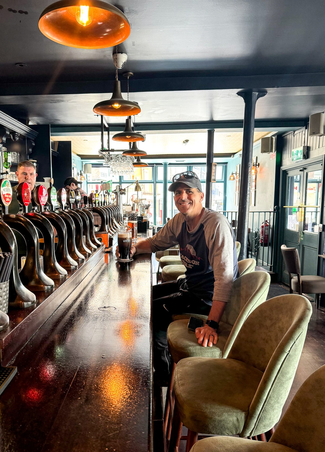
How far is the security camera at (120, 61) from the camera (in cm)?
337.9
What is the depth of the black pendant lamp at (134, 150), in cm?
456.6
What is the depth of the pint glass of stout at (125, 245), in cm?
237.3
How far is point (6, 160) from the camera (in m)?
5.117
